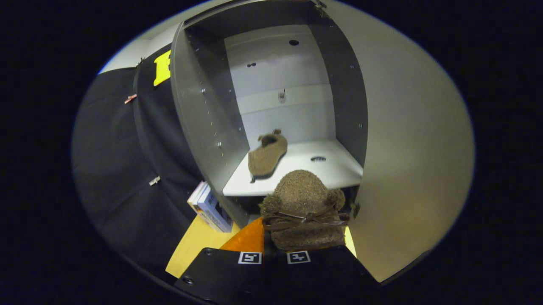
**Please tell me the depth of the point at (363, 191) as seen from the camera. (in mm) Use a full sentence.**
The distance between the lens and the point at (363, 191) is 244 millimeters.

**Please tell me the depth of the point at (244, 76) as seen from the camera. (in mm) Use a full sentence.**
The distance between the lens and the point at (244, 76) is 413 millimeters.

**Please tell me the depth of the point at (322, 98) as seen from the camera. (in mm) Use a full sentence.**
The distance between the lens and the point at (322, 98) is 427 millimeters.

**Please tell me the depth of the point at (269, 54) as seen from the camera. (in mm) Use a full sentence.**
The distance between the lens and the point at (269, 54) is 359 millimeters.

**Please tell me the depth of the point at (355, 203) as seen from the camera. (in mm) Use a full sentence.**
The distance between the lens and the point at (355, 203) is 285 millimeters.

**Please tell me the depth of the point at (258, 190) as seen from the camera. (in mm) Use a full sentence.**
The distance between the lens and the point at (258, 190) is 307 millimeters.

**What's the spatial distance between the point at (259, 127) and the point at (258, 190)? (in mm) Reply in plain English.**
Straight-line distance, the point at (259, 127) to the point at (258, 190): 304 millimeters.

**Give me the depth of the point at (259, 127). (in mm) Use a full sentence.**
By my estimate, the point at (259, 127) is 518 millimeters from the camera.

